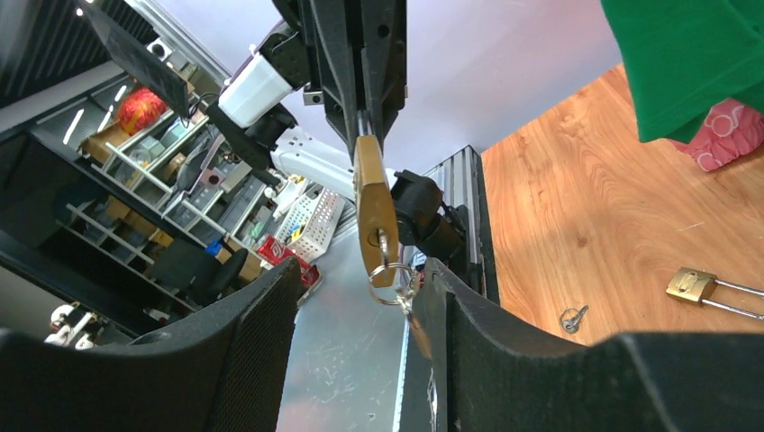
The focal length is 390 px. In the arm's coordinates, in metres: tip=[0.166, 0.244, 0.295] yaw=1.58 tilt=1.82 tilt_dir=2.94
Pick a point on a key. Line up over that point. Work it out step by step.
Key: pixel (571, 323)
Going straight down, the gripper lands: below the picture
Offset right in the picture ≈ 0.024 m
Offset up in the picture ≈ 0.162 m
Picture right, in the arm's axes = (cos(yaw), sin(yaw)) = (cos(1.58), sin(1.58)) = (-0.009, 1.000)
Picture up, in the arm's axes = (-sin(yaw), cos(yaw)) = (-1.000, -0.009)
Move = offset right * picture right + offset up * picture up = 0.024 * (-0.009, 1.000) + 0.162 * (-1.000, -0.009) = (-0.162, 0.023) m
Target = tip + move = (0.166, 0.244) + (-0.162, 0.023) = (0.004, 0.267) m
Length of the move = sqrt((-0.162)^2 + 0.023^2) = 0.164 m
Lined up before moving (within 0.02 m)? 0.164 >= 0.02, so no
